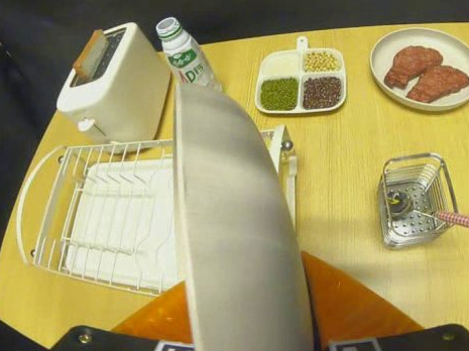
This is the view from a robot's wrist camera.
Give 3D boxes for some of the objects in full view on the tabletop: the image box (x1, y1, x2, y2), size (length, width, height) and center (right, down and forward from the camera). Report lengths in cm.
metal wire basket: [378, 153, 457, 249], [14.7, 11.0, 7.6], [22.7, 4.0, 36.4] cm

